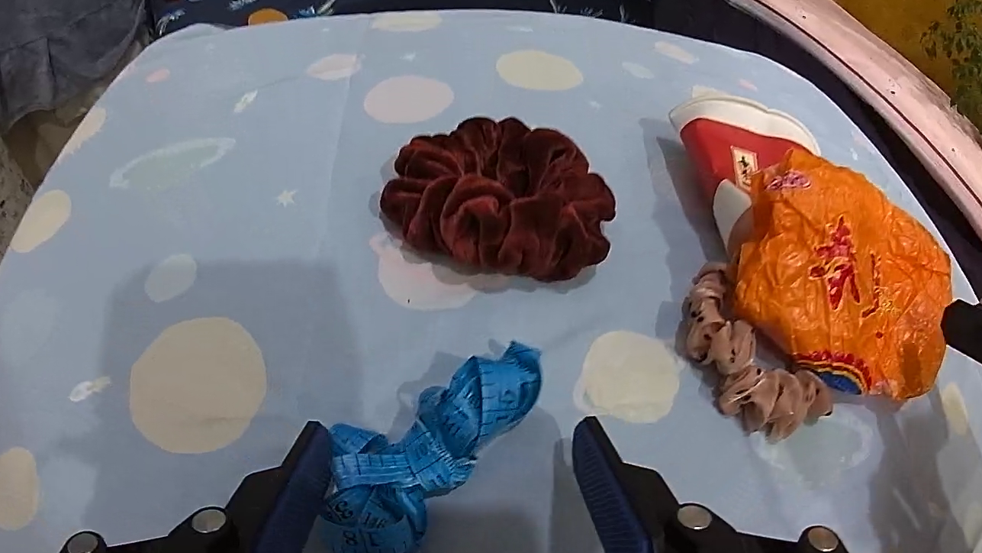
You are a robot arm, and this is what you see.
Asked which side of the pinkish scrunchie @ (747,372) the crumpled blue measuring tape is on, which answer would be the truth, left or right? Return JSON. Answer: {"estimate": "left"}
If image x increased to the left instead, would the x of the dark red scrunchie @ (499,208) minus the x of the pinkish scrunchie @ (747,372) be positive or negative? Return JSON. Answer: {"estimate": "positive"}
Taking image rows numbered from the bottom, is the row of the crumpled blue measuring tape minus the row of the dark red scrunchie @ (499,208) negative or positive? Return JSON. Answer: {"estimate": "negative"}
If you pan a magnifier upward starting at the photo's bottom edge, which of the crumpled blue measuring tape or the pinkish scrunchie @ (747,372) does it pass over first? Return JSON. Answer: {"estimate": "the crumpled blue measuring tape"}
